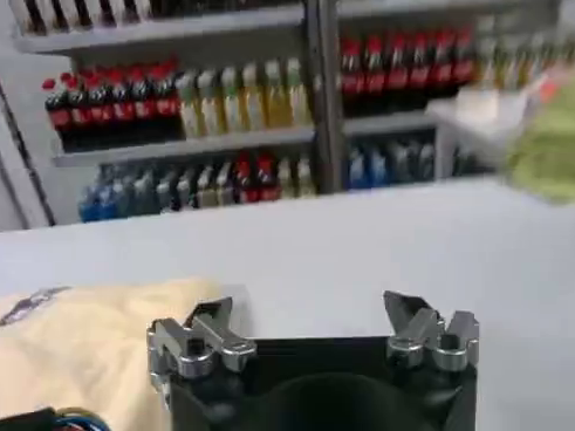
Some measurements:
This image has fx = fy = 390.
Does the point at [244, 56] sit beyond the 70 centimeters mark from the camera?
yes
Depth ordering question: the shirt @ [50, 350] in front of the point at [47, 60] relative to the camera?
yes
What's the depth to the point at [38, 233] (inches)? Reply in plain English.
The point at [38, 233] sits 23.2 inches from the camera.
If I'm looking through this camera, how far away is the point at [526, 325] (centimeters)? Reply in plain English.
In this image, the depth of the point at [526, 325] is roughly 30.0 centimeters.
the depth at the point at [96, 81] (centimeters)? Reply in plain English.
The point at [96, 81] is at a depth of 127.8 centimeters.
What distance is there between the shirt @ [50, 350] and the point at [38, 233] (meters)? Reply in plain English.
The distance of the shirt @ [50, 350] from the point at [38, 233] is about 0.310 meters.
